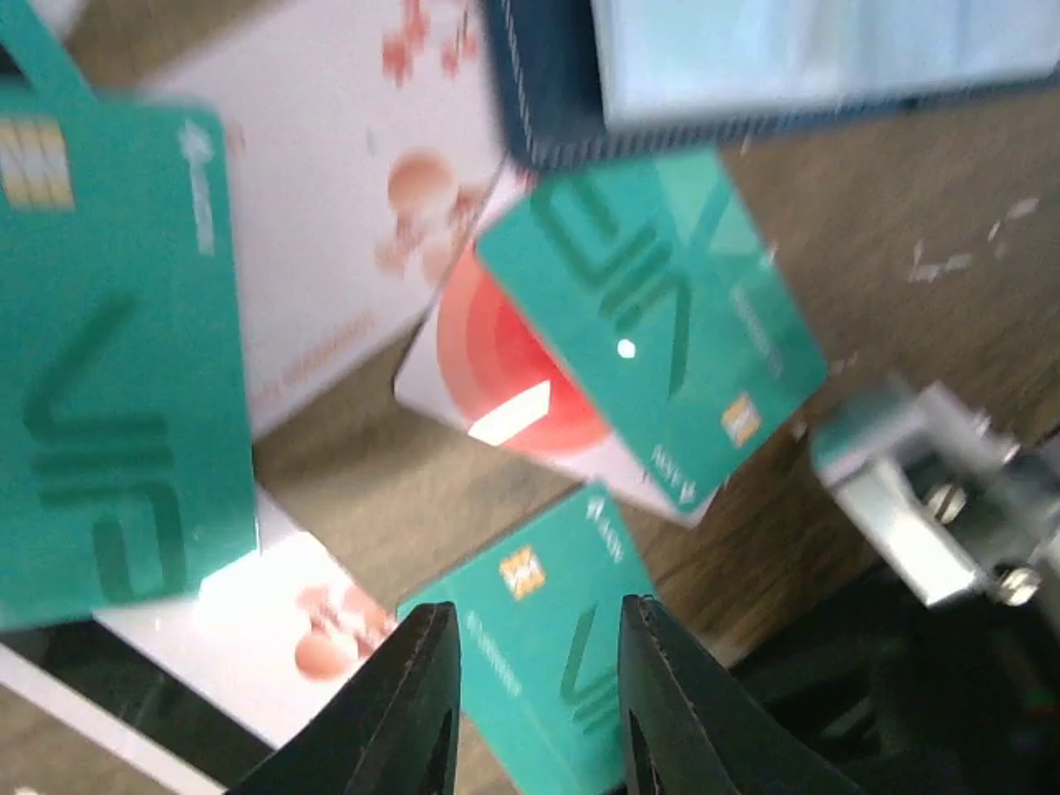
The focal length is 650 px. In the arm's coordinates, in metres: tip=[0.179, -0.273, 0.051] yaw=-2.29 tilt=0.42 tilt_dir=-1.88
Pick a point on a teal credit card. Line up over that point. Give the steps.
Teal credit card: pixel (635, 264)
Going straight down, the gripper lands at: (455, 513)
Offset right in the image ≈ 0.040 m
Offset up in the image ≈ 0.050 m
Image right, in the arm's axes = (cos(yaw), sin(yaw)) = (cos(-2.29), sin(-2.29)) = (-0.659, -0.752)
Image up, in the arm's axes = (-sin(yaw), cos(yaw)) = (0.752, -0.659)
Move = offset right × image right + offset up × image up = 0.040 × (-0.659, -0.752) + 0.050 × (0.752, -0.659) = (0.011, -0.063) m
Target = tip + move = (0.179, -0.273) + (0.011, -0.063) = (0.190, -0.336) m
Distance to move = √(0.011² + (-0.063)²) = 0.064 m
Lined up to begin with (within 0.02 m)? 0.064 ≥ 0.02, so no
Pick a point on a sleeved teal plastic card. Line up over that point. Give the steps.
Sleeved teal plastic card: pixel (126, 484)
Going straight down, the gripper lands at: (455, 513)
Offset right in the image ≈ -0.058 m
Offset up in the image ≈ 0.016 m
Image right, in the arm's axes = (cos(yaw), sin(yaw)) = (cos(-2.29), sin(-2.29)) = (-0.659, -0.752)
Image up, in the arm's axes = (-sin(yaw), cos(yaw)) = (0.752, -0.659)
Move = offset right × image right + offset up × image up = -0.058 × (-0.659, -0.752) + 0.016 × (0.752, -0.659) = (0.050, 0.033) m
Target = tip + move = (0.179, -0.273) + (0.050, 0.033) = (0.229, -0.240) m
Distance to move = √(0.050² + 0.033²) = 0.060 m
Lined up to begin with (within 0.02 m)? 0.060 ≥ 0.02, so no
